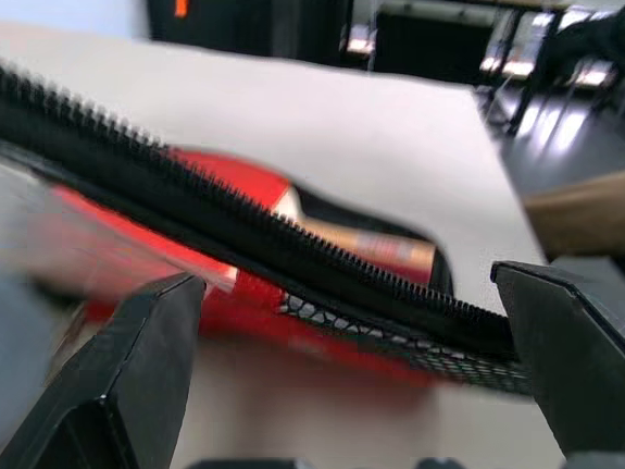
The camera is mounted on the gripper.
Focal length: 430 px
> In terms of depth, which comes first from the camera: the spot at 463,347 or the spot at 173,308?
spot at 173,308
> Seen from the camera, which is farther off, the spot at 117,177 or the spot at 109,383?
spot at 117,177
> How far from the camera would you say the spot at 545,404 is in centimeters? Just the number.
8.4
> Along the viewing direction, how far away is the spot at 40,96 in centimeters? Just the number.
8.1
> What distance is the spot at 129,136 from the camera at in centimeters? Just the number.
8.6
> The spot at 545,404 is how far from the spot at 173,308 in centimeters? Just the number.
7.5
